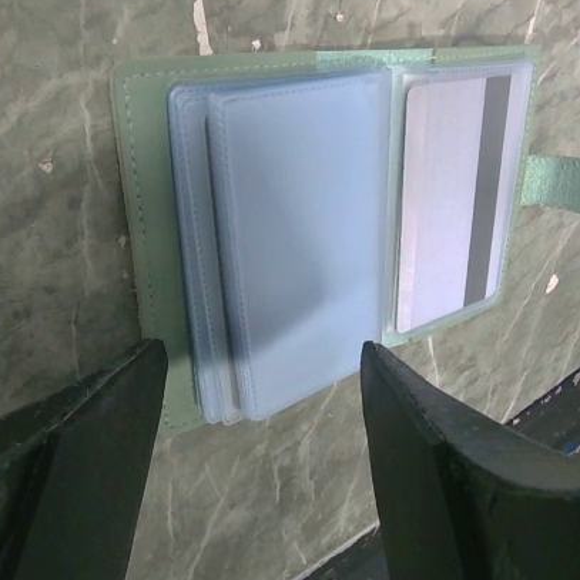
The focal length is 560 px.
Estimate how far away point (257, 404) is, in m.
0.17
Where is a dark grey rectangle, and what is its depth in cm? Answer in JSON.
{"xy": [499, 84], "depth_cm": 18.8}
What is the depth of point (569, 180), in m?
0.22
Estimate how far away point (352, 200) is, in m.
0.16
